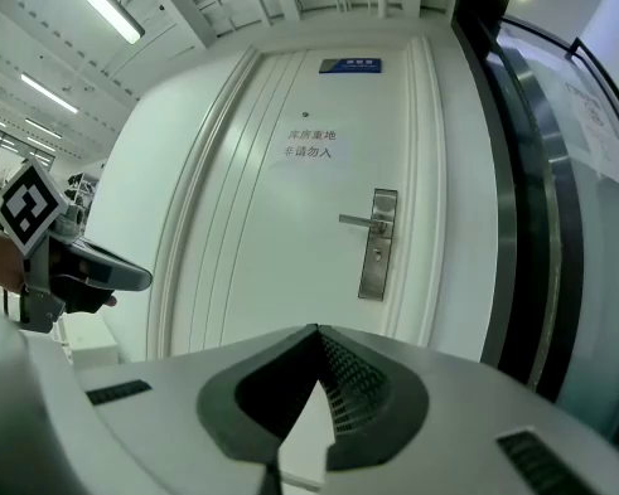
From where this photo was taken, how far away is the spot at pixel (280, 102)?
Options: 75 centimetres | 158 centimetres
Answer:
75 centimetres
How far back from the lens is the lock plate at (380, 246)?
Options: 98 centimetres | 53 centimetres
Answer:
53 centimetres
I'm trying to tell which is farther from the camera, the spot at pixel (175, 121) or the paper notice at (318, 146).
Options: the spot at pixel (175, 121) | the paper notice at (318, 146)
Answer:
the spot at pixel (175, 121)
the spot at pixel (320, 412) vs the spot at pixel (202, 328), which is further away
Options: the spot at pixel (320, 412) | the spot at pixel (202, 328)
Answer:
the spot at pixel (202, 328)
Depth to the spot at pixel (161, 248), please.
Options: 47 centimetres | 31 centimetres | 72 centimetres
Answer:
72 centimetres
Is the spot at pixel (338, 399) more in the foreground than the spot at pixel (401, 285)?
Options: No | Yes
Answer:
Yes
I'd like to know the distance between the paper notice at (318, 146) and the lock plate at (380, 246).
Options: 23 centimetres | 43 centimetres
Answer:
43 centimetres
